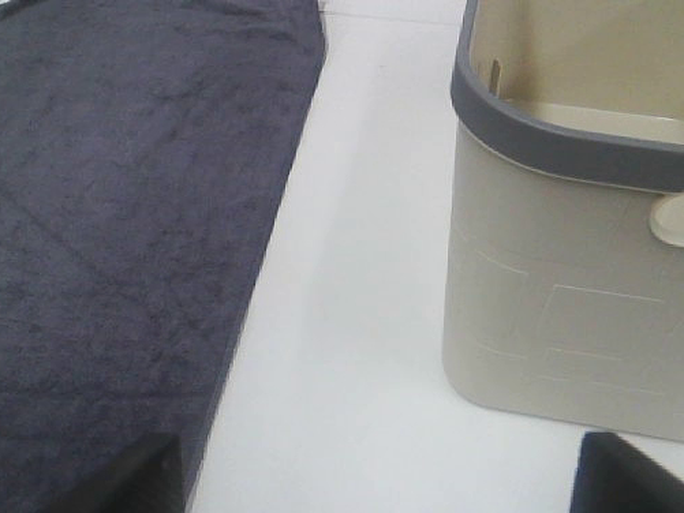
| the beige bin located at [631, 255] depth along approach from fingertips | 15.6 cm |
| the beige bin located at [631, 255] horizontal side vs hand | right |
